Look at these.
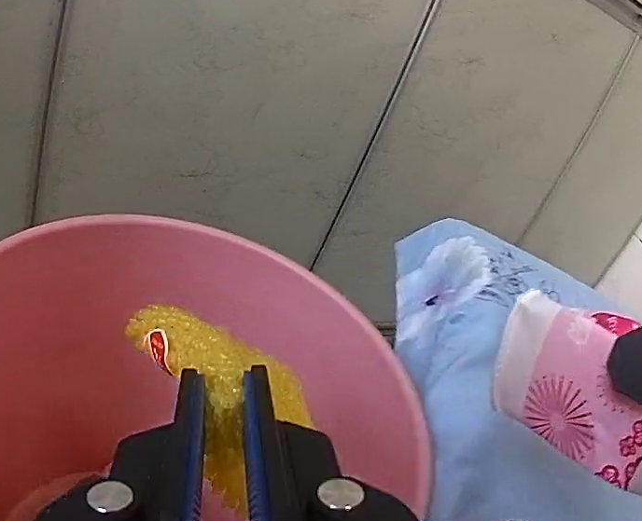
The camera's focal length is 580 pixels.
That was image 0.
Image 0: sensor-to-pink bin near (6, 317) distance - 9.7 inches
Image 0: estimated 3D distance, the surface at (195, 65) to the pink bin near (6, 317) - 15.8 inches
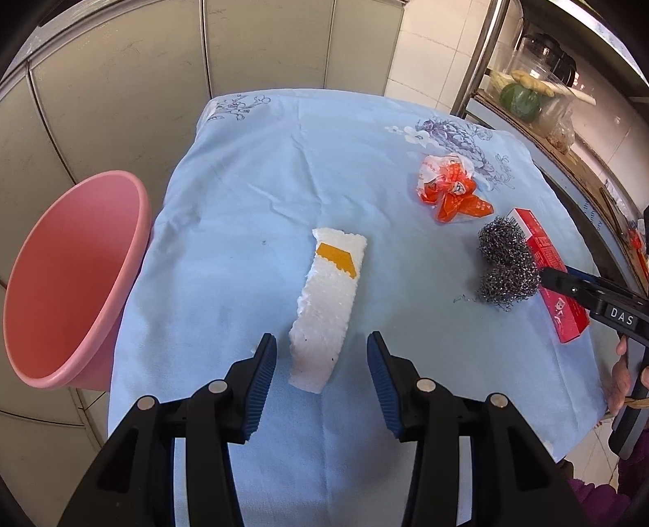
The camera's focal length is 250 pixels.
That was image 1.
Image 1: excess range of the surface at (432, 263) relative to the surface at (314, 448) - 2.8 inches
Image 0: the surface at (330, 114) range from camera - 26.7 inches
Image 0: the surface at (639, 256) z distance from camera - 45.3 inches
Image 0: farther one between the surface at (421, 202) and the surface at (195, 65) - the surface at (421, 202)
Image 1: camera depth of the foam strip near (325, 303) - 5.1 inches
